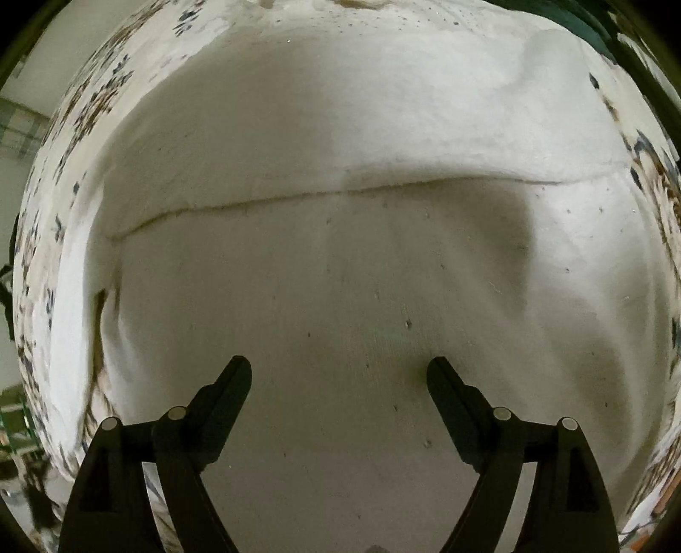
Judging by eye, the point at 177,337 is 4.6 inches from the camera.
Judging by eye, the point at 318,325 is 4.1 inches from the camera.
Judging by eye, the point at 216,490 is 4.1 inches from the camera.
